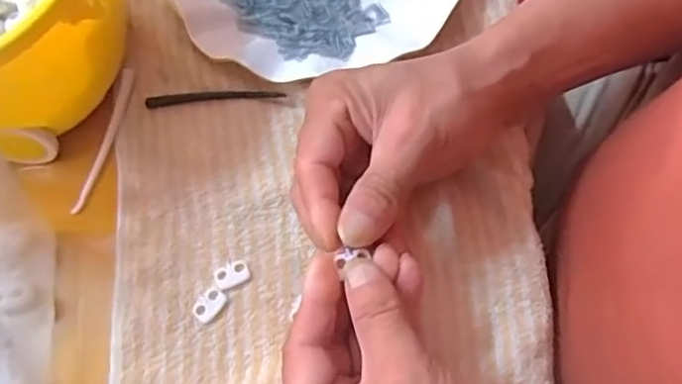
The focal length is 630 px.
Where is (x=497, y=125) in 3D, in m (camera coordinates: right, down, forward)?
(0.080, -0.034, 0.326)

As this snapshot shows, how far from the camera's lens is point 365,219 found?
28.6 centimetres

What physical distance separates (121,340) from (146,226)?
0.064 metres

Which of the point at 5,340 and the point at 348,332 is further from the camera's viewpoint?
the point at 5,340

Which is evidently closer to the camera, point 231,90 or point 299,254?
point 299,254

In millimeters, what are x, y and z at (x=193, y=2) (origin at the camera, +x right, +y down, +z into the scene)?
(-92, -118, 395)

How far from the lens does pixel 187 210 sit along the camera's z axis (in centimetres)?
36.2

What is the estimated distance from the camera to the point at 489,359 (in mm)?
319

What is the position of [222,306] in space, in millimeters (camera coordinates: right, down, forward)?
(-63, 61, 338)

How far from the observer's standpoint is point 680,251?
26.9 centimetres

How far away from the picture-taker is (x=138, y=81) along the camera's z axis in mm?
394

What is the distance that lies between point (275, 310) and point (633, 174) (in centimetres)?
19.5

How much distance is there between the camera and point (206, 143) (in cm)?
37.9

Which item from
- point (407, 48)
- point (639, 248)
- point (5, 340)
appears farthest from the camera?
point (407, 48)

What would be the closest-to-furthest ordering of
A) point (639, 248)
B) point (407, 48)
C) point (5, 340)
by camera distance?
point (639, 248) < point (5, 340) < point (407, 48)

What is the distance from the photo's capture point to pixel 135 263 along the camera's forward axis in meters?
0.345

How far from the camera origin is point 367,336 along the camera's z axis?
25.5cm

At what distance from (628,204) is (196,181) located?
230 millimetres

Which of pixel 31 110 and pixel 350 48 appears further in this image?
pixel 350 48

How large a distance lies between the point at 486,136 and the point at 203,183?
6.31 inches

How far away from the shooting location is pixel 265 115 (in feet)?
1.241

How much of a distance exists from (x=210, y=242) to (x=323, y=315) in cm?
10.9
